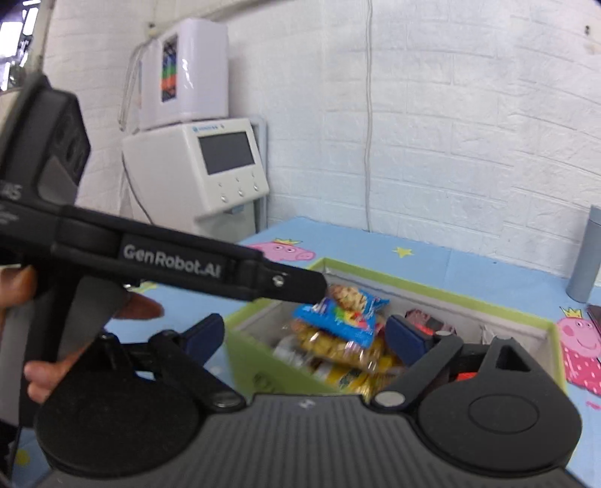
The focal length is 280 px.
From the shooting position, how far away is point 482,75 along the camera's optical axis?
1.322 feet

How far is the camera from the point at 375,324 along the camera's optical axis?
23.7cm

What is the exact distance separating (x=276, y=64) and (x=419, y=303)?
690 mm

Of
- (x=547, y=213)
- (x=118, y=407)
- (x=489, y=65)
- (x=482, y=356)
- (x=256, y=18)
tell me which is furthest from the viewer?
(x=256, y=18)

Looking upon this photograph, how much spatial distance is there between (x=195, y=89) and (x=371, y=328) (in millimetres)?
655

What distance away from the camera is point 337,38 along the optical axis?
0.53 meters

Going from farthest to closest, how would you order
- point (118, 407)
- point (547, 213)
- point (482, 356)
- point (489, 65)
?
point (547, 213) → point (489, 65) → point (482, 356) → point (118, 407)

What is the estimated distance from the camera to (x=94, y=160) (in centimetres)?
72.2

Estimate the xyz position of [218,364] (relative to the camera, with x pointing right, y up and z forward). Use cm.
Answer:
(-10.4, -13.0, 28.9)

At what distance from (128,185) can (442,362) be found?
1.06m

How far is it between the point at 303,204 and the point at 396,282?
0.50 m

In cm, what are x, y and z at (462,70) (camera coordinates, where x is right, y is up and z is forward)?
(31.1, 36.8, 42.1)

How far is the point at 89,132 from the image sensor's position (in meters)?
0.67

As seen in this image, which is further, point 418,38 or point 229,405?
point 418,38

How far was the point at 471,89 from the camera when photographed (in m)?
0.43

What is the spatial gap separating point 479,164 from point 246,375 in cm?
55.8

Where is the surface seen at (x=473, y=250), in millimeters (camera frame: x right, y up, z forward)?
(364, 0, 547)

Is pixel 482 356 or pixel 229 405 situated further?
pixel 482 356

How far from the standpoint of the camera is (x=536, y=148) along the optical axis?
0.40 m

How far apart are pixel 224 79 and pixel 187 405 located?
78.1cm

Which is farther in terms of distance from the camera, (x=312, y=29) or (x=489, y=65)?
(x=312, y=29)

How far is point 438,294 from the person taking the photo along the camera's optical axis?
0.27 metres

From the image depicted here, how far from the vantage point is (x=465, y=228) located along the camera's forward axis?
0.54 m
